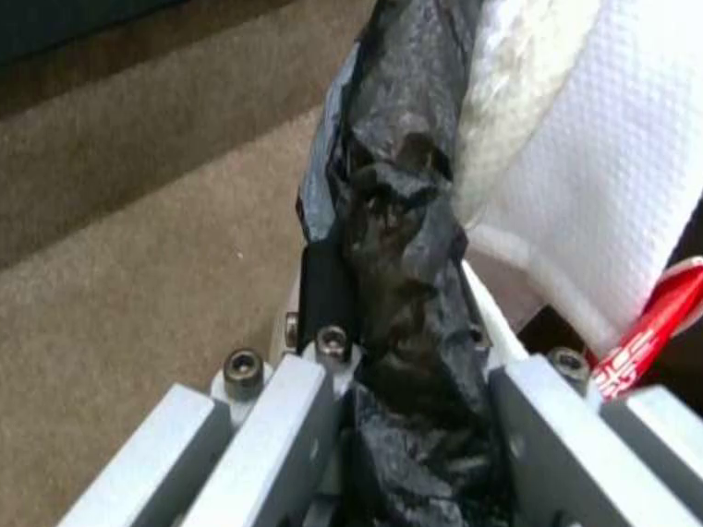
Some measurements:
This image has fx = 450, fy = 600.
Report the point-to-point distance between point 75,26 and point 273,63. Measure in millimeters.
~301 millimeters

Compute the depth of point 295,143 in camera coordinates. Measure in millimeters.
Close to 512 millimeters.

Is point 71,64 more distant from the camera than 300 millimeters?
Yes.

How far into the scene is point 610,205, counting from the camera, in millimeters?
163 millimeters, roughly.

